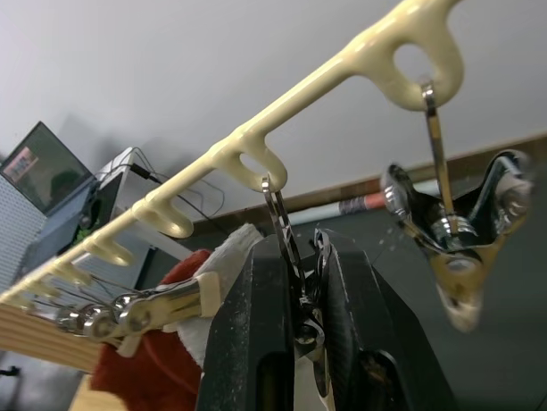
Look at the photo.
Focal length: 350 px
Tell me if the spot at (295, 295) is beyond 4 cm from the camera. (Y/N)
Y.
Give me the depth of the spot at (22, 345). Answer in centimetres.
The depth is 41.0 cm.
Tell me the distance between the spot at (270, 260) and the spot at (16, 155). Answer in centimetres.
Somewhere around 134.6 cm.
In terms of distance from the camera, does the spot at (5, 182) exceed the spot at (270, 260)? (Y/N)
Y.
distance from camera to the spot at (382, 314), in centimetres?
The spot at (382, 314) sits about 6.6 cm away.
Camera-to-spot at (16, 155) range, in centimetres?
Maybe 111.8 cm.
the depth at the spot at (346, 188), in centimetres?
I'd say 114.7 cm.
How far from the spot at (382, 314) is the spot at (5, 182), in centimetres?
approx 172.5 cm
